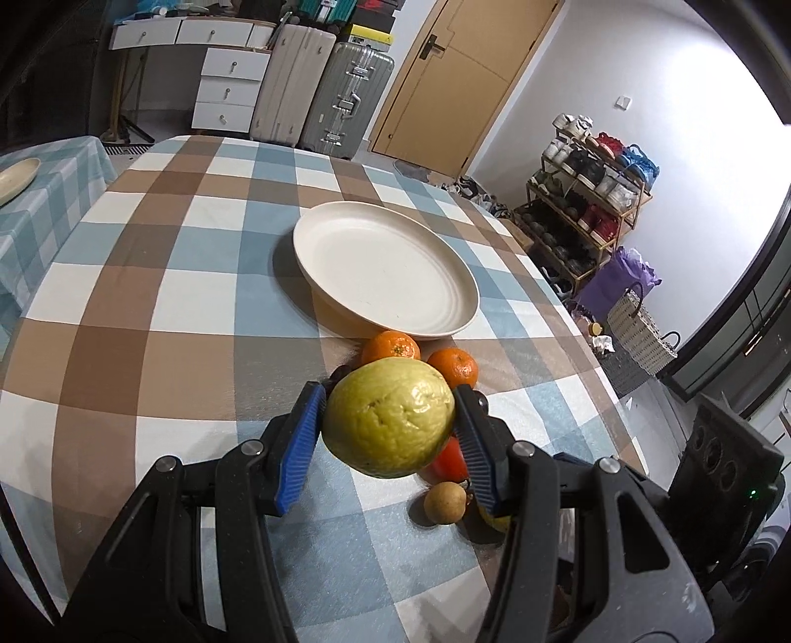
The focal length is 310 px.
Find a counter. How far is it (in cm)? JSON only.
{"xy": [163, 297], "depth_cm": 18.8}
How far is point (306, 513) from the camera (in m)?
0.138
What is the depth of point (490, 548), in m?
0.155
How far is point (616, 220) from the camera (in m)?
1.230
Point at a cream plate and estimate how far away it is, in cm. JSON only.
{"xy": [386, 270], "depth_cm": 31.8}
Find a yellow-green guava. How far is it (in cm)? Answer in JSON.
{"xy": [391, 418], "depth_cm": 9.3}
